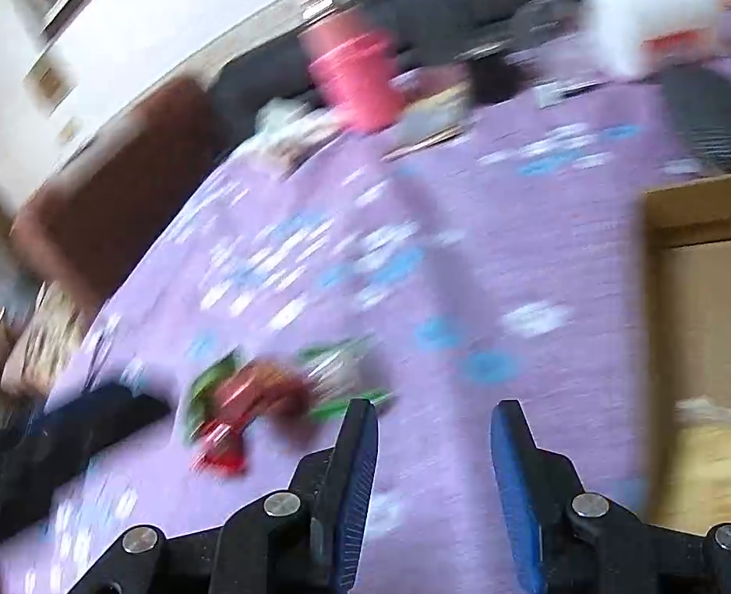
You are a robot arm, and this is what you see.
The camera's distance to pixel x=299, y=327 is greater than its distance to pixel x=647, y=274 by 0.140 m.
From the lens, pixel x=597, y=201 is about 0.267 m away.
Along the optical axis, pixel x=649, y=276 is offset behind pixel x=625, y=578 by 0.133 m.
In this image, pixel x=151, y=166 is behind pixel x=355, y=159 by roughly 1.016 m.
